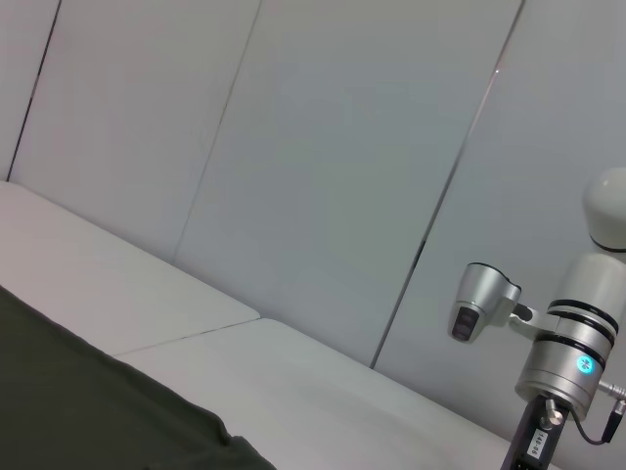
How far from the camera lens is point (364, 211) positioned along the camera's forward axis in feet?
2.930

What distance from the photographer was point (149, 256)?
3.368 ft

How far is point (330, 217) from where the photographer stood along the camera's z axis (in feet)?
3.003

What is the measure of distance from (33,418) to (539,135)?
673 mm

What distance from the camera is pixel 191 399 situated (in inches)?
23.38

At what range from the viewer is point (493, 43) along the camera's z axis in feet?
2.672

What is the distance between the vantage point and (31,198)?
43.13 inches

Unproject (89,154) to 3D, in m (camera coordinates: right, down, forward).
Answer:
(-0.394, -0.154, 1.091)

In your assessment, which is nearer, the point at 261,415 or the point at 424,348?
the point at 261,415

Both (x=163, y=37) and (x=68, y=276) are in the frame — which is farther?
(x=163, y=37)

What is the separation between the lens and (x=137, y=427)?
0.505 metres

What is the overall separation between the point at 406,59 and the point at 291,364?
1.511 feet

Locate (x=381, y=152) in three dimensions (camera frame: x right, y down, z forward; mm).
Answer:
(111, -128, 879)

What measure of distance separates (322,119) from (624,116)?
40.8cm

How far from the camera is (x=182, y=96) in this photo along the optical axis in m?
1.013

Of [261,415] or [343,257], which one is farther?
[343,257]

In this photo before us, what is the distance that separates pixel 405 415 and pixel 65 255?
528 millimetres

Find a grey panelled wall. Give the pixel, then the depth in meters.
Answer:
(323, 146), 0.916 meters

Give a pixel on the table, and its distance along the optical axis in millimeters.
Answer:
(293, 381), 730 millimeters
